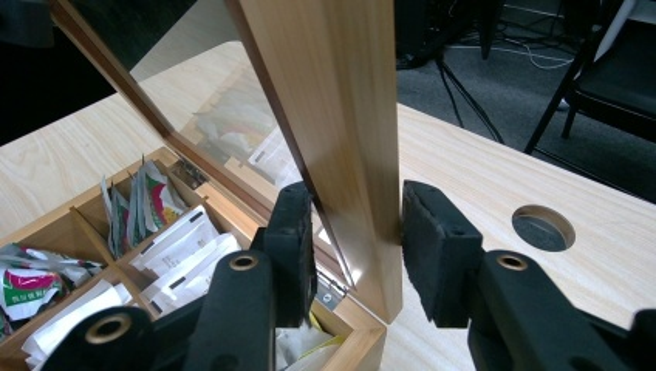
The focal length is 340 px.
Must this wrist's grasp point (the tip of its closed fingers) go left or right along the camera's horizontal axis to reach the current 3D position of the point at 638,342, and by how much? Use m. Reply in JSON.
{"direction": "right", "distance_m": 0.042}

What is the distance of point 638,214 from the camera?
0.974 ft

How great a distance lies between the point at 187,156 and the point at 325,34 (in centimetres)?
23.5

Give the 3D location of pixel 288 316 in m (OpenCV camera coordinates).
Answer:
(-0.008, 0.029, 0.073)

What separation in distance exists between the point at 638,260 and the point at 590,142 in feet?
4.071

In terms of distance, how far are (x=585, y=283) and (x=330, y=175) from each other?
0.277 m

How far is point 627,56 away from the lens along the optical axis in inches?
33.94

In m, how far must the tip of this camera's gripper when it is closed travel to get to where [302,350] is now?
0.120

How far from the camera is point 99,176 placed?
370 millimetres

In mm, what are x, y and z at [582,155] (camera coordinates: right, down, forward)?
(921, -108, 1205)

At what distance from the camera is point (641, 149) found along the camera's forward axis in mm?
1205

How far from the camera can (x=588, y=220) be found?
0.295 meters

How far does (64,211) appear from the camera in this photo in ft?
0.786

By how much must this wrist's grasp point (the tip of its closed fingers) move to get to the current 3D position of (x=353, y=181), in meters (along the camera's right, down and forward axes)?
(-0.003, -0.007, -0.037)

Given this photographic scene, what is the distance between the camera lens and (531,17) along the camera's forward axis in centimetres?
188.9

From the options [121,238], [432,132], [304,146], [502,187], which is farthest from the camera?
[432,132]

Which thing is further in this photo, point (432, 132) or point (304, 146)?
point (432, 132)

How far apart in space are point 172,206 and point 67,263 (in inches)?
2.92

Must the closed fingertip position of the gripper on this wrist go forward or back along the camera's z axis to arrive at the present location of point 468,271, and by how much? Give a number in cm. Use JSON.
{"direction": "back", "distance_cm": 3.9}

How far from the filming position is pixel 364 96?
0.198ft

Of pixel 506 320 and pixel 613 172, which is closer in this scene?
pixel 506 320

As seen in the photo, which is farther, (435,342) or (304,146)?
(435,342)

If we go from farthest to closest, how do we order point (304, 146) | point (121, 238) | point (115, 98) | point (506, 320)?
point (115, 98), point (121, 238), point (304, 146), point (506, 320)

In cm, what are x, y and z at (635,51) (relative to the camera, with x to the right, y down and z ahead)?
(80.0, -34.7, 87.1)

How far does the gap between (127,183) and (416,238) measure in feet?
0.810

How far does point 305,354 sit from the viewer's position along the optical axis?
182mm
